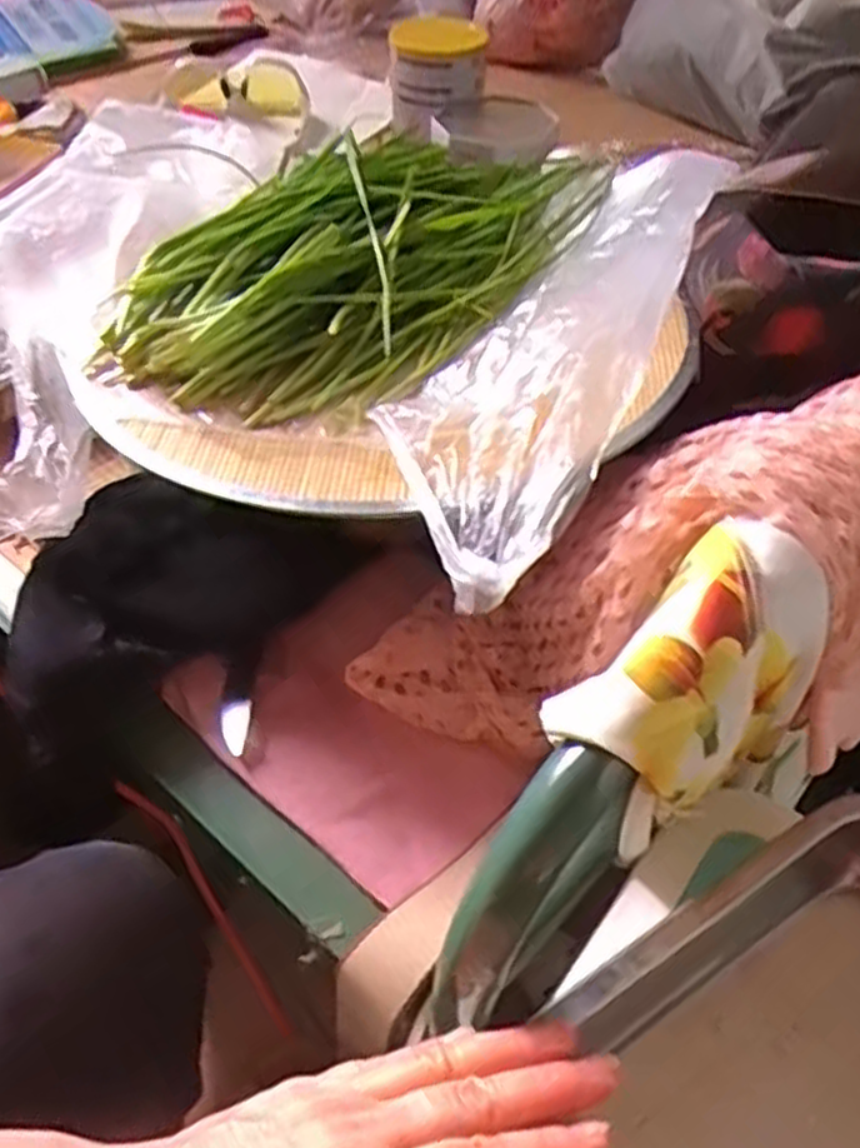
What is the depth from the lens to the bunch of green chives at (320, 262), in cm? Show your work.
Opposite edges: (181, 410), (604, 159)
Real span parallel to the image plane ~ 29.4 cm
Span in the image = sqrt((604 - 181)**2 + (410 - 159)**2) = 492 px
Focal length ~ 920 px
Distance from the camera = focal length * real span / span in the image = 920 * 29.4 / 492 = 55.0 cm
